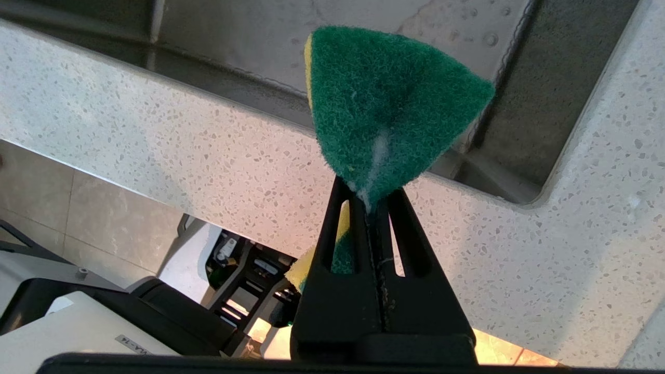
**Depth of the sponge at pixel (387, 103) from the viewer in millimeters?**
The sponge at pixel (387, 103) sits about 100mm away.

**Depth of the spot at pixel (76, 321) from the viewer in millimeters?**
The spot at pixel (76, 321) sits about 316mm away.

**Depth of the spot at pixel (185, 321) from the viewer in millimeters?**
The spot at pixel (185, 321) sits about 415mm away.

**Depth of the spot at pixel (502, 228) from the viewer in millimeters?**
The spot at pixel (502, 228) sits about 246mm away.

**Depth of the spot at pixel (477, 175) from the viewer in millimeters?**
The spot at pixel (477, 175) sits about 319mm away.

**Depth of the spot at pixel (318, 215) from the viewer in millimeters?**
The spot at pixel (318, 215) sits about 267mm away.

